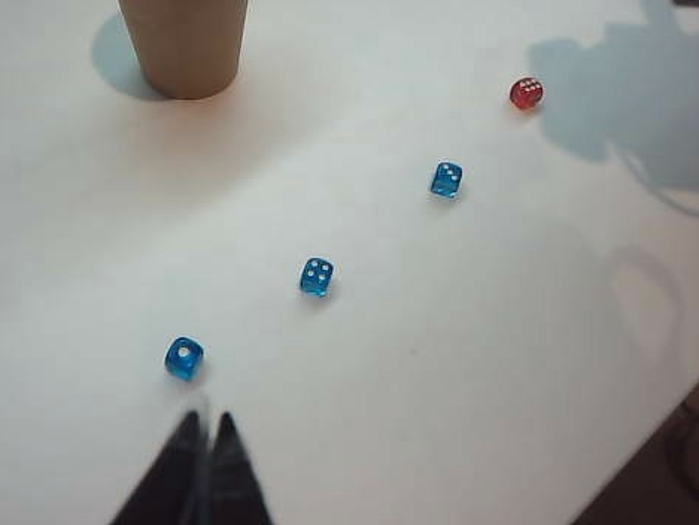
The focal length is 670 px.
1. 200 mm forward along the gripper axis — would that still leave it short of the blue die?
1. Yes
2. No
2. No
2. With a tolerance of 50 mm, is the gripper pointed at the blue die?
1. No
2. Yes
1. No
